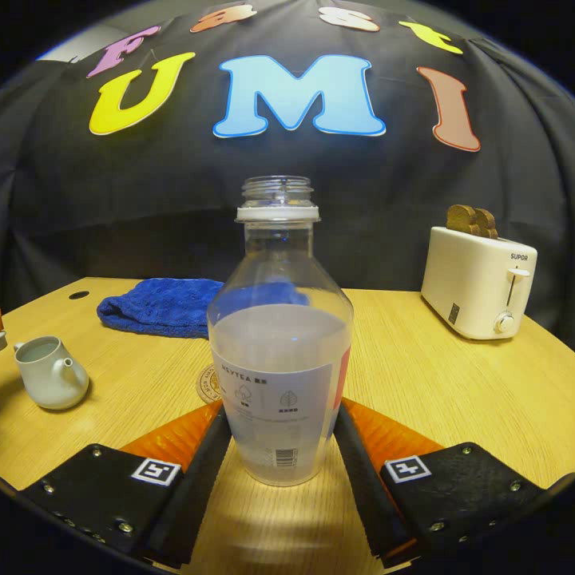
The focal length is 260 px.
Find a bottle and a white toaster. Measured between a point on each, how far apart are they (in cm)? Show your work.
Bottle: pixel (279, 310), depth ≈ 8.7 cm
White toaster: pixel (478, 274), depth ≈ 26.2 cm
Offset in the image plane ≈ 26.0 cm
Depth offset = 26.2 - 8.7 = 17.5 cm
Total distance = √(offset in the image plane² + depth offset²) = √(26.0² + 17.5²) = 31.3 cm
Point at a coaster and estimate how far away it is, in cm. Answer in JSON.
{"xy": [208, 390], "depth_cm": 24.0}
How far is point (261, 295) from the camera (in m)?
0.090
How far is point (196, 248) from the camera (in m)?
0.566
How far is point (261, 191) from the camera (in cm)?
8.8
